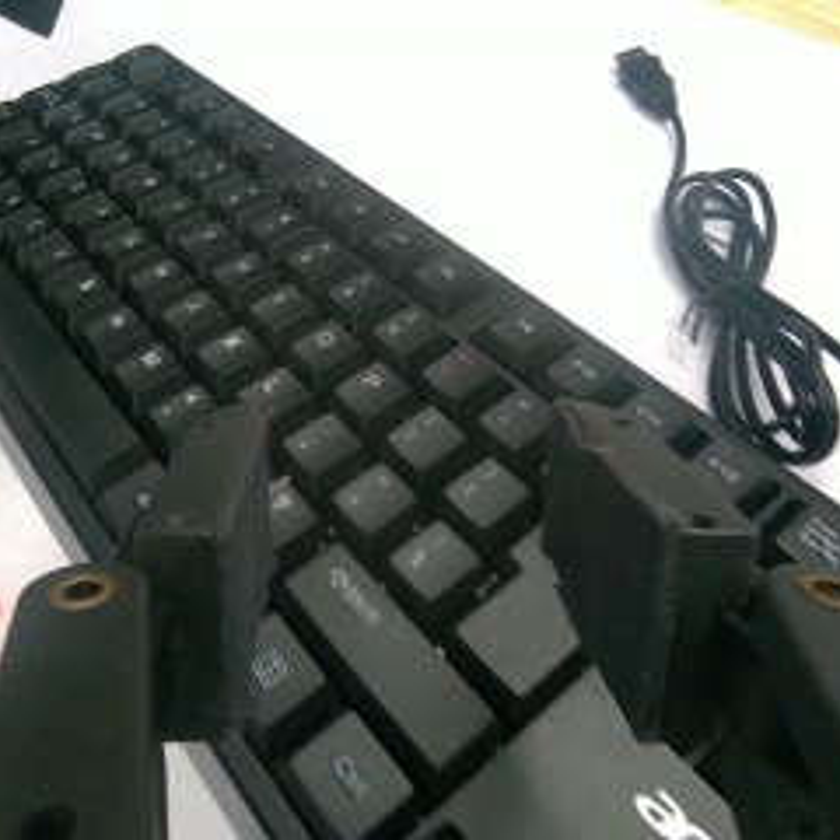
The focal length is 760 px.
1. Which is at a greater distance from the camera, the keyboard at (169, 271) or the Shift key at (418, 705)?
The keyboard is the farther one.
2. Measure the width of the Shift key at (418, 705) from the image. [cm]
The Shift key at (418, 705): about 1.7 centimeters.
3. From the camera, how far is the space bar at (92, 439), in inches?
I'd estimate 7.1 inches.
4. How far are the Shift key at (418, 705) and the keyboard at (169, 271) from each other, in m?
Approximately 0.137 meters.
